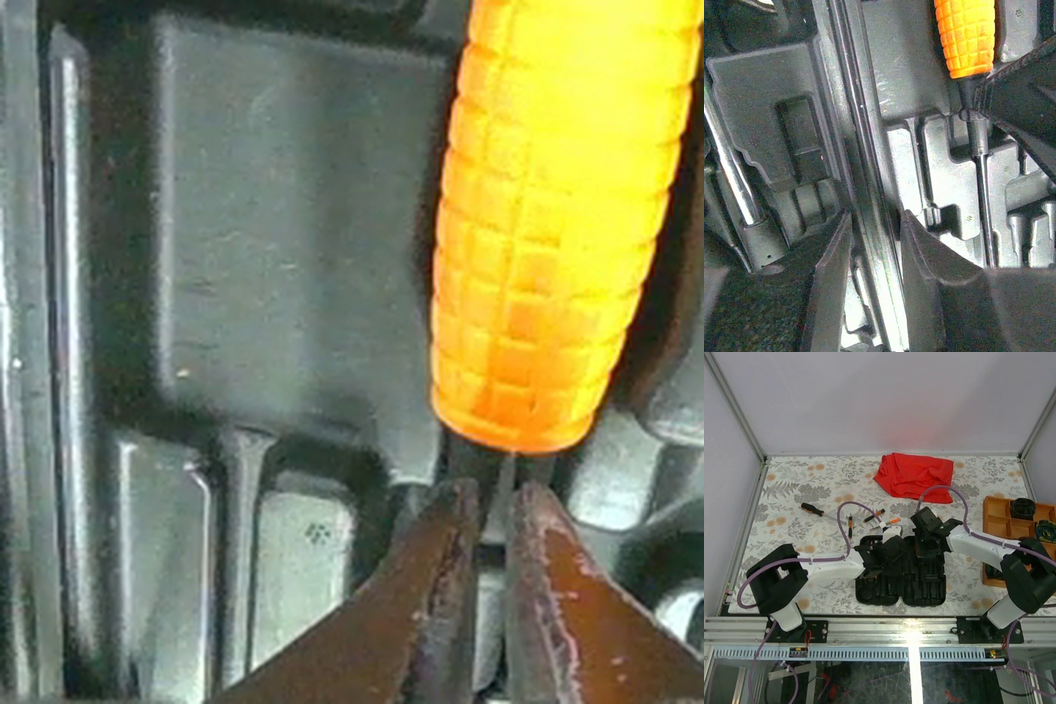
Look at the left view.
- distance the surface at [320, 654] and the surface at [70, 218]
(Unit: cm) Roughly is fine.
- Best guess: 7 cm.
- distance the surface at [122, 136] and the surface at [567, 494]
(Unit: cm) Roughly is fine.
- Best guess: 7 cm.
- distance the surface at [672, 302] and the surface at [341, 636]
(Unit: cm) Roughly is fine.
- Best guess: 6 cm.
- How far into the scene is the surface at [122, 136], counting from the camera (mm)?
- Around 143 mm.
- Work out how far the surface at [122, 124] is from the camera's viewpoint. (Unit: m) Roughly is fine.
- The depth is 0.14 m.
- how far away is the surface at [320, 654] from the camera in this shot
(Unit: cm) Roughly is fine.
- 9 cm.
